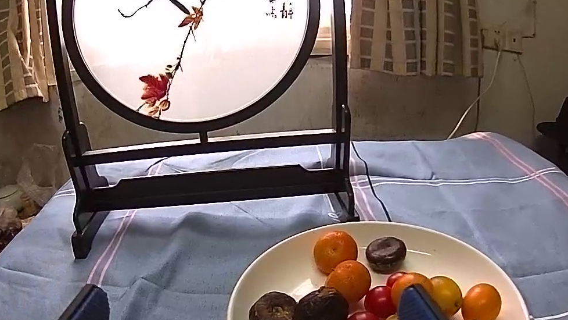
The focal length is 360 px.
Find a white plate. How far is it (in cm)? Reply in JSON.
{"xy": [288, 269], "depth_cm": 33.9}
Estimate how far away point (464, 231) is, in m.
0.392
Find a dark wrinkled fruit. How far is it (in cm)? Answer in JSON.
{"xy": [272, 314], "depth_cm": 27.3}
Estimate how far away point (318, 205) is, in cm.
48.6
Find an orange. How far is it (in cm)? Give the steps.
Pixel: (337, 246)
Opposite edges: (314, 260), (354, 239)
Apparent span = √((354 - 314)² + (260 - 239)²) = 45 px
Physical span ≈ 4.4 cm
Distance from the camera = focal length × physical span / apparent span = 360 × 4.4 / 45 = 35.2 cm
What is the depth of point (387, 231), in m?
0.364
